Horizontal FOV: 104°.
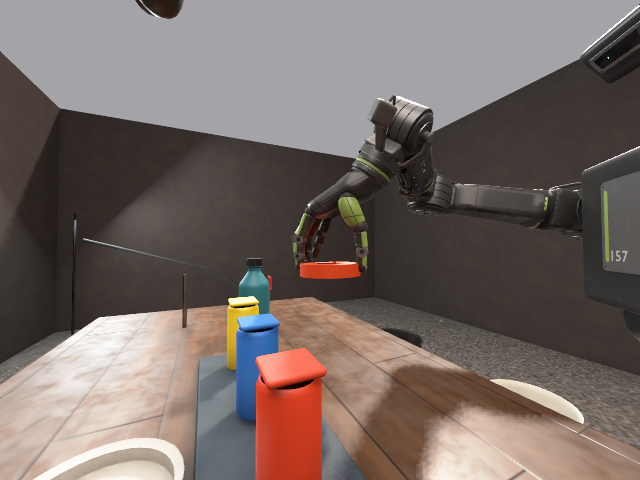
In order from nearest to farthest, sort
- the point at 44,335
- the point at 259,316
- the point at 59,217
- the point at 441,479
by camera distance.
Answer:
the point at 441,479, the point at 259,316, the point at 44,335, the point at 59,217

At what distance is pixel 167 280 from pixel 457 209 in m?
3.684

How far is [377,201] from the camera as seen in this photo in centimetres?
470.9

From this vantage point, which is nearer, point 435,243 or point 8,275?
point 8,275

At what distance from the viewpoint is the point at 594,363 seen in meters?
2.065

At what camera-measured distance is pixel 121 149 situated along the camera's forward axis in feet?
10.382

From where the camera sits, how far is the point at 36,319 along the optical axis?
8.352 feet

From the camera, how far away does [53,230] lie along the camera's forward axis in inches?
111.09

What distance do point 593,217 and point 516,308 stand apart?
2.789 m

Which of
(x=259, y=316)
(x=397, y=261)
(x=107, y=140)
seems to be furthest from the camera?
(x=397, y=261)

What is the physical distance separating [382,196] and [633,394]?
357.0 cm

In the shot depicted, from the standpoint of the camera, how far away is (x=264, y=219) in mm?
3906

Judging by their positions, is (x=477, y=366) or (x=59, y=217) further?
(x=59, y=217)

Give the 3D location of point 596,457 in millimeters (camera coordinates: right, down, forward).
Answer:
(258, 203, 233)

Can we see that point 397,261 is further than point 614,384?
Yes

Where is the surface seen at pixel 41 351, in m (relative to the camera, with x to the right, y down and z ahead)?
(-2.607, 1.044, 2.341)

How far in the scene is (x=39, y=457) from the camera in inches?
9.28

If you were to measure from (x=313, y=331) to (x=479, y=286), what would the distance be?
120.54 inches

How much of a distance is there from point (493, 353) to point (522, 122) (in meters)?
2.311

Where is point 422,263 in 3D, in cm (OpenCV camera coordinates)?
(152.9, 35.0, 373.0)

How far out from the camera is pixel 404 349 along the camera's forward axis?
1.567 ft

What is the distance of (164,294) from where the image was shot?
10.903 ft

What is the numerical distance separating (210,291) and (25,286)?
1.739m
